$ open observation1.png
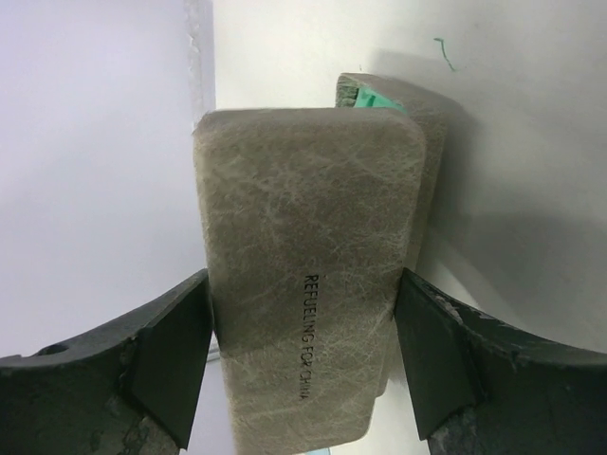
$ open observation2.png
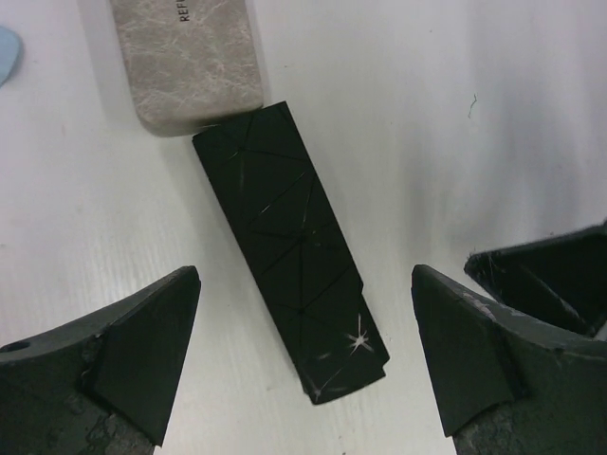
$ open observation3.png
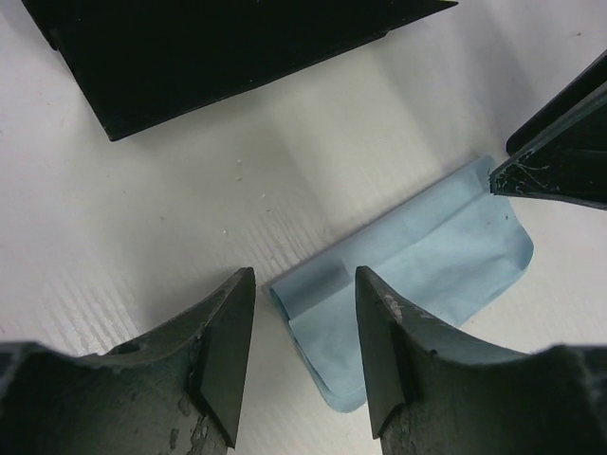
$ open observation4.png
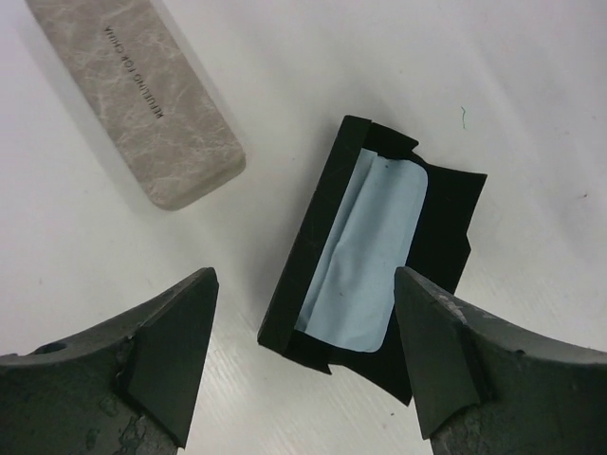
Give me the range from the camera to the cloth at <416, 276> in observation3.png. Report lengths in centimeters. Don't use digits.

eighteen centimetres

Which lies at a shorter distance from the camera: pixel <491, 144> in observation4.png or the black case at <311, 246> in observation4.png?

the black case at <311, 246> in observation4.png

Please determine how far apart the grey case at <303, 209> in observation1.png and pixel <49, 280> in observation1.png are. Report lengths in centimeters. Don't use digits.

sixty-six centimetres

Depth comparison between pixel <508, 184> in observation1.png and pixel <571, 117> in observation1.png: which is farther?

pixel <508, 184> in observation1.png

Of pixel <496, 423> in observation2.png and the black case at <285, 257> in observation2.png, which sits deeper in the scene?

the black case at <285, 257> in observation2.png

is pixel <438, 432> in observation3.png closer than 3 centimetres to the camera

no

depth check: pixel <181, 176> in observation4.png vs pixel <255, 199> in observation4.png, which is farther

pixel <255, 199> in observation4.png

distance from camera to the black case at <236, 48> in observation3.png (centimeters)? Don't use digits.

fifteen centimetres

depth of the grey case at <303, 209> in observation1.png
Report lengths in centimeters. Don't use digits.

ten centimetres

